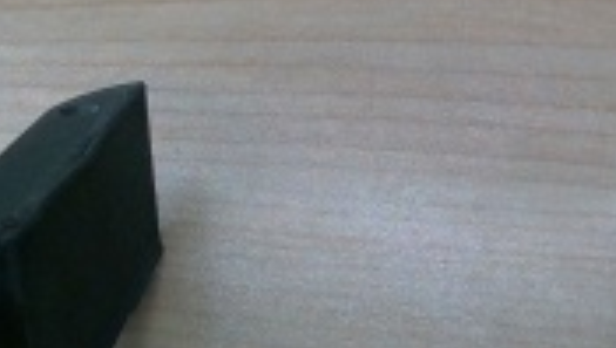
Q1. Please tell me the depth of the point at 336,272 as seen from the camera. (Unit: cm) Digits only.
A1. 10.5

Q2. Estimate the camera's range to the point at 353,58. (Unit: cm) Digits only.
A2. 11.7

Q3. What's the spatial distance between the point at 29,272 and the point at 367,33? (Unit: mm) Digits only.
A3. 68

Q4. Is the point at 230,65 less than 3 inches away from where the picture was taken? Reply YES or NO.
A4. NO

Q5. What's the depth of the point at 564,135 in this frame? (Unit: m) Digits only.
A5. 0.110

